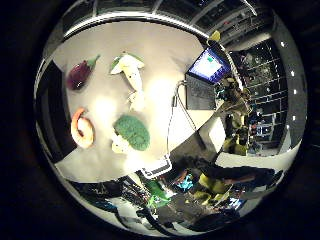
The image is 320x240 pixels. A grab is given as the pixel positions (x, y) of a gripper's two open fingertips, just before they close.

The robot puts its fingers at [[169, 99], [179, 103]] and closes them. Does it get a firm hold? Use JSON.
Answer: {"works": true}

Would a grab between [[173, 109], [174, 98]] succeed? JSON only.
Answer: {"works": false, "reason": "too_narrow"}

